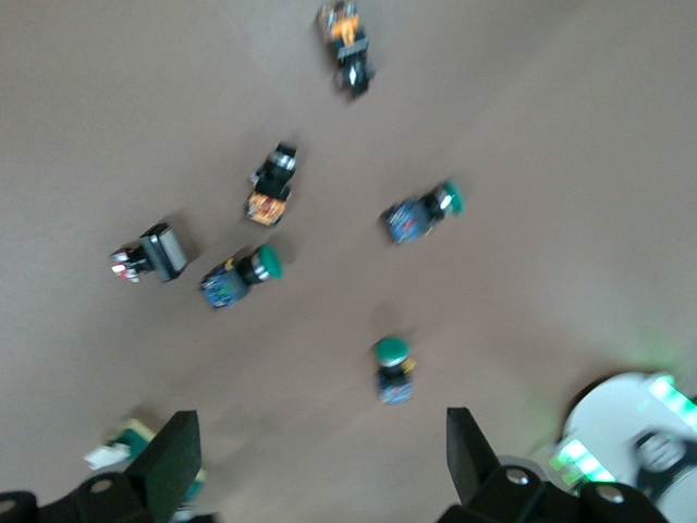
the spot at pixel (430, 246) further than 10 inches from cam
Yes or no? Yes
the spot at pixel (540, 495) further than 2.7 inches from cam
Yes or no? Yes
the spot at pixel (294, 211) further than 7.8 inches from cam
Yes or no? Yes
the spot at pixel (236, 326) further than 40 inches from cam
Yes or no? No
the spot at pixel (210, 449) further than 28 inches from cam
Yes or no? No
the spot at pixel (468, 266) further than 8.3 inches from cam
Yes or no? Yes
